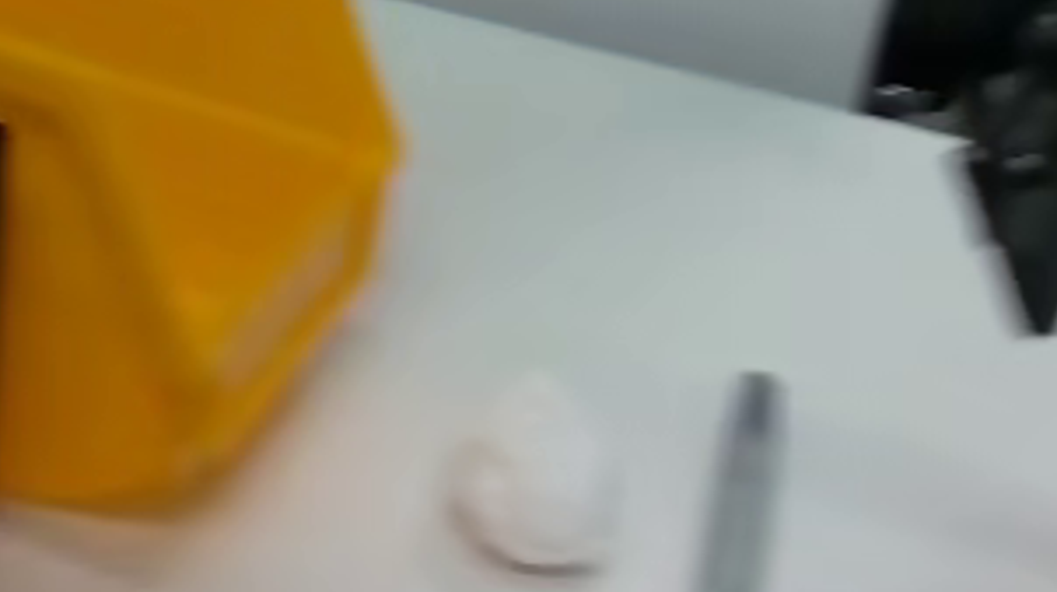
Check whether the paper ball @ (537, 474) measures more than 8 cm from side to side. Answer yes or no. no
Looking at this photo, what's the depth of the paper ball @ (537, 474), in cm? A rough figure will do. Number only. 51
